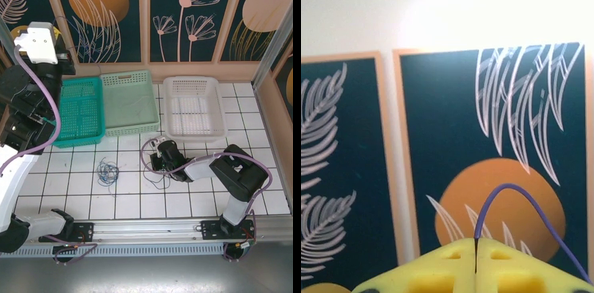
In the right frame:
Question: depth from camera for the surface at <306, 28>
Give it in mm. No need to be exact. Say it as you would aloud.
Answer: Five hundred thirty-seven millimetres

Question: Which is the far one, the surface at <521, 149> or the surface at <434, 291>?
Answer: The surface at <521, 149>

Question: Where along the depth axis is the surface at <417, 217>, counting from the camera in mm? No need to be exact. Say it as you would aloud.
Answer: Five hundred seventy-seven millimetres

